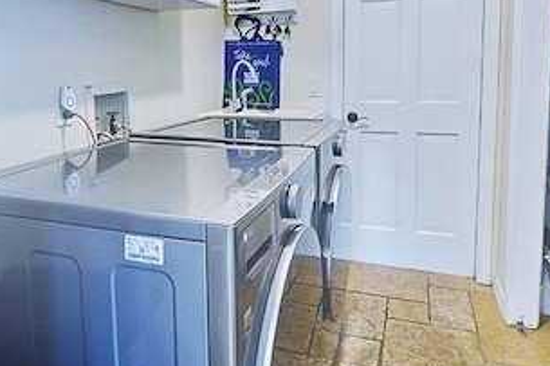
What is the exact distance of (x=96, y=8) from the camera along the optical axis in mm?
1612

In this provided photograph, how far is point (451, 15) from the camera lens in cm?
244

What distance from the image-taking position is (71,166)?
134cm

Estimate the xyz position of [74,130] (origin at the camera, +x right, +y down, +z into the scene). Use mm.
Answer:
(-741, -201, 1582)

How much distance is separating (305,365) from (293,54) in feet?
5.51

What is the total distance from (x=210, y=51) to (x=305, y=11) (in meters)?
0.63

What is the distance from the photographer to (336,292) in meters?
2.55

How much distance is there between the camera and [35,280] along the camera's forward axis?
1.01 m

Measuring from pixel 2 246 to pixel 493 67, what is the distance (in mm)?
2395

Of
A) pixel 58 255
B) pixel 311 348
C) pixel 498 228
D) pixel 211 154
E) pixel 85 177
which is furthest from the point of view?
pixel 498 228

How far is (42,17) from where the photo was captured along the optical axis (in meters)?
1.37

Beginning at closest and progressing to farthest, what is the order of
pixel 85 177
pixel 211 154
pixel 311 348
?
pixel 85 177
pixel 211 154
pixel 311 348

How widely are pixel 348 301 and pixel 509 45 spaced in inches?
60.0

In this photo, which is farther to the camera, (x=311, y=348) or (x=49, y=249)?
(x=311, y=348)

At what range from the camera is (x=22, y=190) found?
1.06 meters

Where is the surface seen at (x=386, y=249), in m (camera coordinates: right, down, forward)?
(0.67, 0.38, 2.89)

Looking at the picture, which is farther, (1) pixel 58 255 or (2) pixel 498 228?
(2) pixel 498 228

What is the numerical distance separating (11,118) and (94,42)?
1.58ft

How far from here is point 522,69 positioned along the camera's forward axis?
6.51 feet

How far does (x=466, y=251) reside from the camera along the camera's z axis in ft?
9.09

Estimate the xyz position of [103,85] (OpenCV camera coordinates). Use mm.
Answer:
(-688, -396, 1695)

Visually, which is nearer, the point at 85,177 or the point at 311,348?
the point at 85,177

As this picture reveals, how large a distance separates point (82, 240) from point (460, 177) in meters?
2.27
